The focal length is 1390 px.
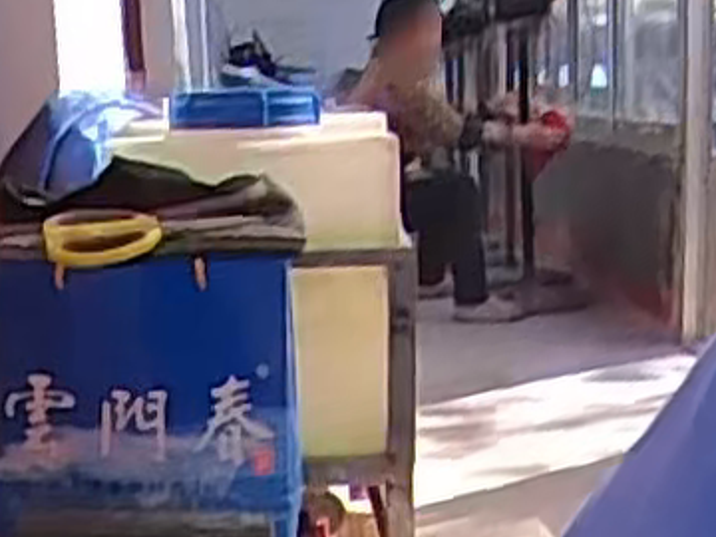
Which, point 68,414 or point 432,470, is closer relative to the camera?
point 68,414

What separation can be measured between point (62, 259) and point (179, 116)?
406mm

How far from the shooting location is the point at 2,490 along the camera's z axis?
1152mm

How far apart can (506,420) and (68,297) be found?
195.6 centimetres

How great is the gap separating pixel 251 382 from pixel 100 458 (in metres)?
0.143

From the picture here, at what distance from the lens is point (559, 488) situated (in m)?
2.656

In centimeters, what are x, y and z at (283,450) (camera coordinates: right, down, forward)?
(-6.2, 15.2, 116.3)

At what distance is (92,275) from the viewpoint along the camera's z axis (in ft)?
3.610

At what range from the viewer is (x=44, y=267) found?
3.605 feet

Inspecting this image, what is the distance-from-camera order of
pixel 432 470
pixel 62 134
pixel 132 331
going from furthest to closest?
pixel 432 470
pixel 62 134
pixel 132 331

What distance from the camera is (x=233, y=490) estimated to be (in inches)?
45.24

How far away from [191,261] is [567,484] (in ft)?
5.608

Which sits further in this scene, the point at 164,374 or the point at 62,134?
the point at 62,134

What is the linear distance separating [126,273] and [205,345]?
0.294 ft

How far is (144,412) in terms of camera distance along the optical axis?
1138 millimetres

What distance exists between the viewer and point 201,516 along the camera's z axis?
3.735 ft

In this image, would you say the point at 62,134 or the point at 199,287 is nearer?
the point at 199,287

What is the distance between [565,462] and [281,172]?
4.810 ft

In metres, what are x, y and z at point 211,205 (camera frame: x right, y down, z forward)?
(-0.122, -0.053, 1.164)

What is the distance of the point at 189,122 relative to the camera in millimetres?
1474

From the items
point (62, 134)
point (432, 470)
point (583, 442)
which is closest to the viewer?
point (62, 134)

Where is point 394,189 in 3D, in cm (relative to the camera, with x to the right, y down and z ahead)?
(3.7, -8.0, 143.7)

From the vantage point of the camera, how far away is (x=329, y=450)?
4.894 feet
